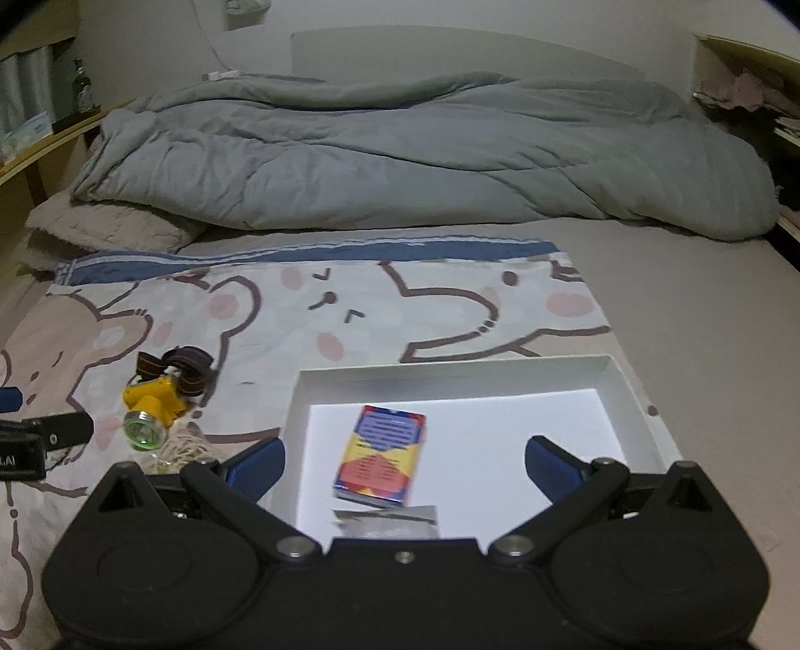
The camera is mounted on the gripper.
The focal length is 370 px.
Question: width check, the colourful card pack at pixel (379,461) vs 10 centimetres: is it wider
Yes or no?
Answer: No

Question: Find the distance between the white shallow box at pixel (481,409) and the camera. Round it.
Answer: 36 centimetres

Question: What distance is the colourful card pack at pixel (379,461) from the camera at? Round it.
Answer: 30 centimetres

